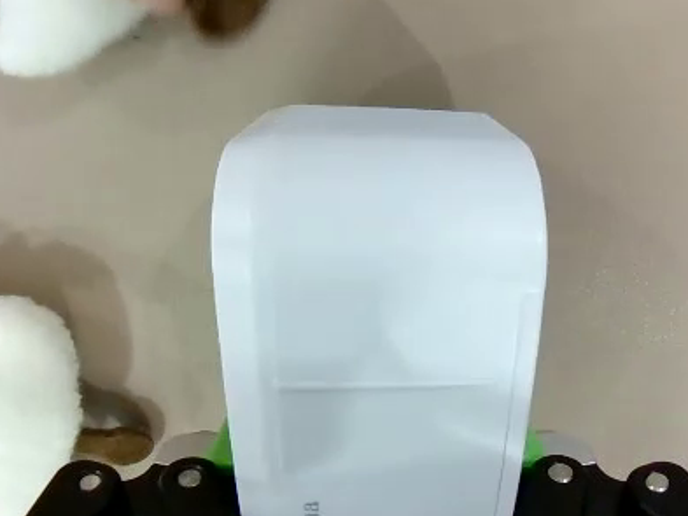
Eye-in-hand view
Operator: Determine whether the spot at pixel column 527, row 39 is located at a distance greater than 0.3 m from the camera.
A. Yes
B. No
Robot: B
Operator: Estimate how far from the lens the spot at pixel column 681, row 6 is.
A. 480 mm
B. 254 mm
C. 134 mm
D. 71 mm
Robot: C
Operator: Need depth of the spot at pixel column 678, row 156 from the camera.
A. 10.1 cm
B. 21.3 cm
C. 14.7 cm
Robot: C
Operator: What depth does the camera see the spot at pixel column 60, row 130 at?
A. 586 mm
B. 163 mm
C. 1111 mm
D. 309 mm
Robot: B
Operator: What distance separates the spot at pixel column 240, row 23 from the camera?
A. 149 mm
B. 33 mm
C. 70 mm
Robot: A
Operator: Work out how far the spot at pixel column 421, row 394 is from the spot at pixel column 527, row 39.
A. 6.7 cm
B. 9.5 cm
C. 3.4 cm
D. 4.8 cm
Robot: B
